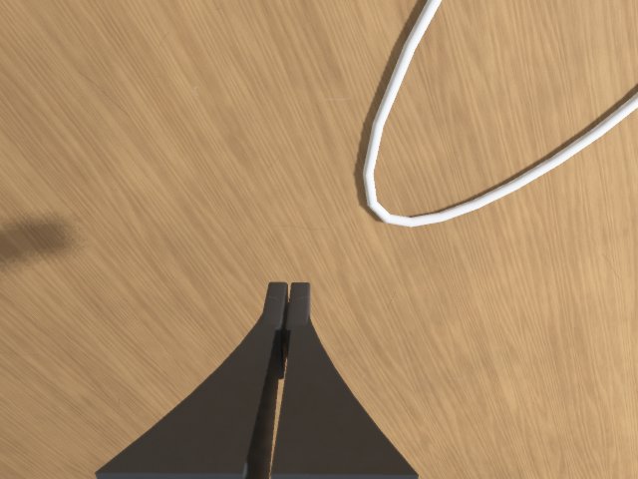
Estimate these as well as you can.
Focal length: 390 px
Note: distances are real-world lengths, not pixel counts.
est. distance the point at (478, 334) to the point at (14, 411): 14.3 inches
camera-to-point at (467, 471) distance: 14.3 inches
the point at (14, 411) z-depth: 12.1 inches
